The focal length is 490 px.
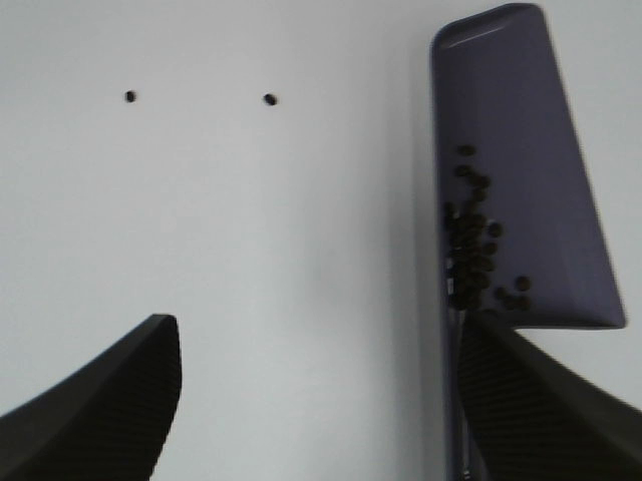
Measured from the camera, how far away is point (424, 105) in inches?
13.65

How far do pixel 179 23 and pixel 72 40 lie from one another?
0.268 feet

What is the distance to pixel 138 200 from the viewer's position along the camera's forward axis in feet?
1.175

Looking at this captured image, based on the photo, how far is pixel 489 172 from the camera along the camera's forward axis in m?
0.342

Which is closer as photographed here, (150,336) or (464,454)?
(150,336)

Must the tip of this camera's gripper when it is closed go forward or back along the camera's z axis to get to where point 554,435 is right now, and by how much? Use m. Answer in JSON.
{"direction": "back", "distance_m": 0.042}

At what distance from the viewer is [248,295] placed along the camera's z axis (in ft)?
1.139

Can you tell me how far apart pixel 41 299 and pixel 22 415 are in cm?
32.4

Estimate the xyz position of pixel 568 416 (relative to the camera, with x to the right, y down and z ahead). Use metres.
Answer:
(0.038, 0.030, 0.076)

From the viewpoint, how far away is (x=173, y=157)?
0.359 m

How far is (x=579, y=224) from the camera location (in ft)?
1.093

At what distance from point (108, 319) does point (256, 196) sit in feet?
0.445

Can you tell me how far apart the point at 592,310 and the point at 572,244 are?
0.146 ft

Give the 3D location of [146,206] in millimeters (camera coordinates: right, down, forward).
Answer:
(-124, -9, 357)

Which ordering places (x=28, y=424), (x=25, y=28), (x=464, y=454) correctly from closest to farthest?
(x=28, y=424)
(x=464, y=454)
(x=25, y=28)

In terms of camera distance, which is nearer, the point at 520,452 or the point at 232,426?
the point at 520,452

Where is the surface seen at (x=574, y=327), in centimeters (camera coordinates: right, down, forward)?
(16.7, 7.1, 32.7)

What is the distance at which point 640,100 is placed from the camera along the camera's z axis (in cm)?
33.4

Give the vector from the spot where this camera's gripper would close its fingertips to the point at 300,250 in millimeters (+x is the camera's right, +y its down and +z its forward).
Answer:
(-13, -10, 226)

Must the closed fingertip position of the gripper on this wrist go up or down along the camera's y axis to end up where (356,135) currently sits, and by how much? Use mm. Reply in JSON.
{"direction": "up", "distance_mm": 90}

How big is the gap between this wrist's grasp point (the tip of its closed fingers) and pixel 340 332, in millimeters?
224

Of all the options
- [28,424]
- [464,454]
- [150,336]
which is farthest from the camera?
[464,454]

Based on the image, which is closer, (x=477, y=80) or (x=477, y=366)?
(x=477, y=366)

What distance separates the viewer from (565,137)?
1.112 feet

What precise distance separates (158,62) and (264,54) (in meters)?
0.078

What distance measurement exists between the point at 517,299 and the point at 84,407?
305mm

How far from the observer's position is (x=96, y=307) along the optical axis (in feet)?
1.165
